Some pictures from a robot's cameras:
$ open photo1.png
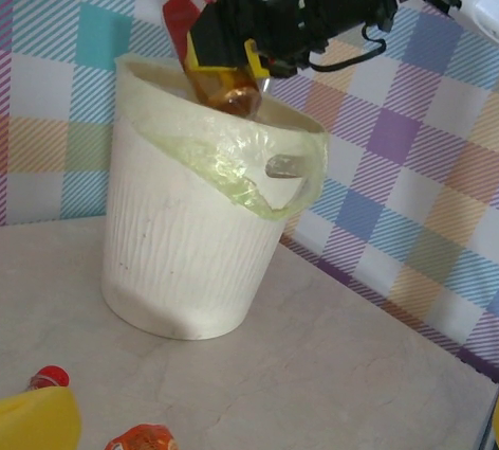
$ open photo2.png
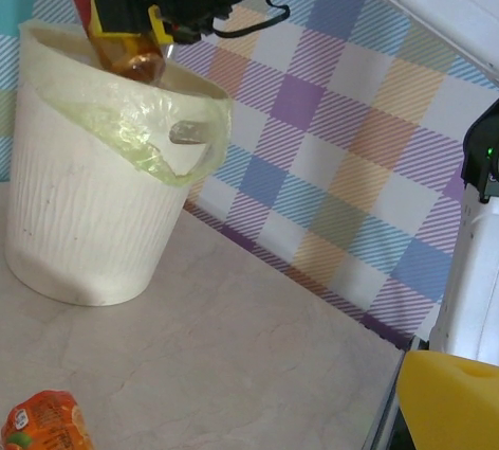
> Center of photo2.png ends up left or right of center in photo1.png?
right
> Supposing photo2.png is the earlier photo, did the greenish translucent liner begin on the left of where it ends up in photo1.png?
yes
